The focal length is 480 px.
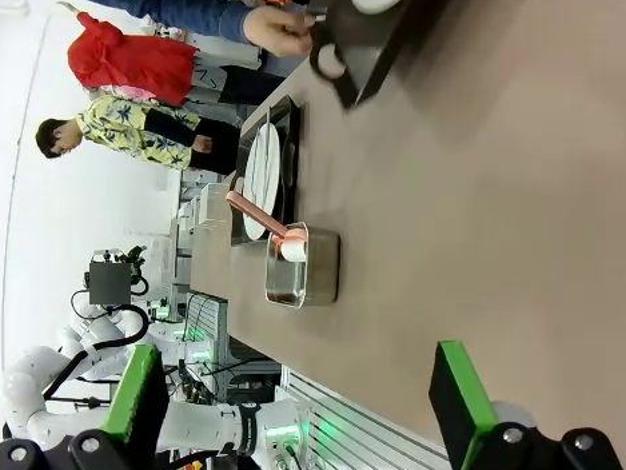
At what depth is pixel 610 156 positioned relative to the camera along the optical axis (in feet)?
1.015

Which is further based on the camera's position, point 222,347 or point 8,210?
point 8,210

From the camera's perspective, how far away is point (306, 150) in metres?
0.873

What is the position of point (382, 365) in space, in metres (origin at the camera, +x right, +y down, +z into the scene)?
(0.084, 0.158, 0.572)

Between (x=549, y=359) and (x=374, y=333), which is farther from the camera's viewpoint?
(x=374, y=333)

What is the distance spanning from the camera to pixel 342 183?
28.42 inches

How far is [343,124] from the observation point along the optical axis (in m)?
0.734

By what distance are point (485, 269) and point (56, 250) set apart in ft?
16.009

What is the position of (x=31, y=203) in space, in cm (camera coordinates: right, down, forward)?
(-283.5, -30.6, 430.8)

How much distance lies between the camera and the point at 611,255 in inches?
11.96

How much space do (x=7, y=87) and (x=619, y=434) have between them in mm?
5353

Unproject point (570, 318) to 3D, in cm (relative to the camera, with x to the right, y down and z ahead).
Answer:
(19.8, 6.5, 33.3)

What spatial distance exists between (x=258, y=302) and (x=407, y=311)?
0.562 m

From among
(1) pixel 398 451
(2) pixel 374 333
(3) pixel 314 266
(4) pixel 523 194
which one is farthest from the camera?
(1) pixel 398 451

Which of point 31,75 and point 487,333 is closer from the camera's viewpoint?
point 487,333

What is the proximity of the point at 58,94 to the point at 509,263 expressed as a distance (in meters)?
5.100

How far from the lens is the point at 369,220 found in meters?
0.639

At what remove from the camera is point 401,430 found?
76.4 cm

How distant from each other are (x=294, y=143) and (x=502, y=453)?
0.854 meters

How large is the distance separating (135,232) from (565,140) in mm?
4905

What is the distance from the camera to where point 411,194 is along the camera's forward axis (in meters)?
0.554

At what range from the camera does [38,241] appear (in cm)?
435.7

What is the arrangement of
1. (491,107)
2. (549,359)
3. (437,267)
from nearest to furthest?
(549,359) → (491,107) → (437,267)
